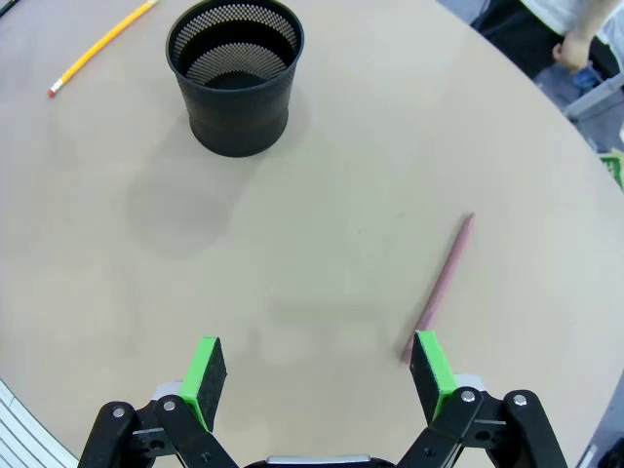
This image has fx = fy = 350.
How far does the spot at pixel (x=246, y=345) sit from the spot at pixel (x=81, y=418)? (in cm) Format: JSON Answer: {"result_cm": 16.0}
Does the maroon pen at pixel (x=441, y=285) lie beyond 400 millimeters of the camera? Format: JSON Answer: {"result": false}
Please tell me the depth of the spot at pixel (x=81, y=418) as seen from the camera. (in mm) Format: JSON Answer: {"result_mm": 222}
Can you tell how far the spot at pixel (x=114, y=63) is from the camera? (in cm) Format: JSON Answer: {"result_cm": 26.8}
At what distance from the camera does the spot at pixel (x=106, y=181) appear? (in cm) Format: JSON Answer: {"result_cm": 25.4}
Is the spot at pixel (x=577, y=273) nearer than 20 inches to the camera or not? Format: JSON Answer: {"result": true}
